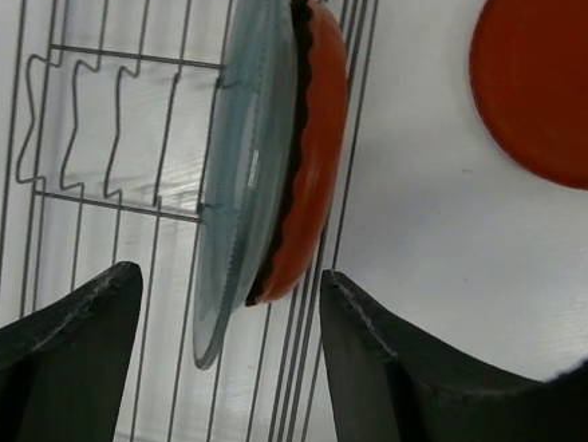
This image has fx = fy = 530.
range to the red-orange plate located at column 319, row 146: 22cm
estimated 3D distance, the spot at column 308, row 433 to the spot at column 70, row 233: 24cm
the spot at column 413, row 256 range from camera: 39cm
